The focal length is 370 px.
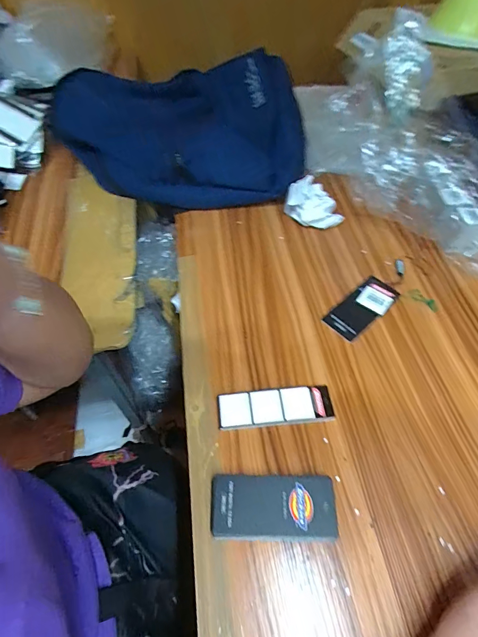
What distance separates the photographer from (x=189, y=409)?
399 mm

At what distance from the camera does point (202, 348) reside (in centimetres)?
43.9

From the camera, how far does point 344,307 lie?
475mm

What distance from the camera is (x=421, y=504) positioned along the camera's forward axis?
34.4 cm

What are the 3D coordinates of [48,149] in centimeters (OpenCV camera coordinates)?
(-32.7, -29.0, 62.9)

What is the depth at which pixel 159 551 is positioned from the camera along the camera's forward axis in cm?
42.1

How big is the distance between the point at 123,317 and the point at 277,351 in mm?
199

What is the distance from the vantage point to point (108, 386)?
1.260 m

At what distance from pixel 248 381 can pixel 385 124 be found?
1.465 ft

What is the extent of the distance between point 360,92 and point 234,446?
1.680 feet

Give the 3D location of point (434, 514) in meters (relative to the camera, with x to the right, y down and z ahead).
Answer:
(0.181, 0.181, 0.339)

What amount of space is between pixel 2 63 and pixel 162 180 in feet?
1.565

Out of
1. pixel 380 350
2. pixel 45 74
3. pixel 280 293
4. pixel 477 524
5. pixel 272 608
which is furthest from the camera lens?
pixel 45 74

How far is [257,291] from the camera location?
50.0 centimetres

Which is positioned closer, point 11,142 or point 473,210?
point 473,210

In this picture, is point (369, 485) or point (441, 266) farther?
point (441, 266)

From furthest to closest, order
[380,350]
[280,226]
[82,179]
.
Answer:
[82,179], [280,226], [380,350]

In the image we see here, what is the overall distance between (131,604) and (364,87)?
2.236 feet

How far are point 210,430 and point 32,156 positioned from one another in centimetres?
55.9

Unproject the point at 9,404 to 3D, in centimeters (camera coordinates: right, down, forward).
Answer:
(-17.4, 6.5, 27.8)

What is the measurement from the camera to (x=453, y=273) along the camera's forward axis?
50.7cm

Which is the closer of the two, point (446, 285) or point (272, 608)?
point (272, 608)

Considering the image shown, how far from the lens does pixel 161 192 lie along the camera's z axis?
0.584 m
